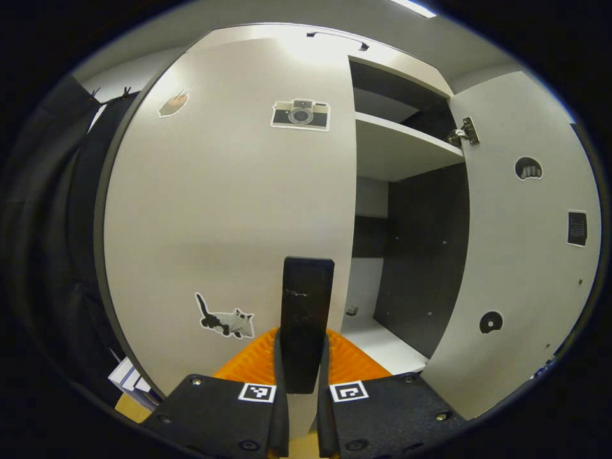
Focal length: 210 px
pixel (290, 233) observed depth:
167 mm
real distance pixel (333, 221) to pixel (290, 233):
39 mm
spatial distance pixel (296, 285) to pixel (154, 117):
232 mm
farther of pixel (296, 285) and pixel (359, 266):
Pixel (359, 266)
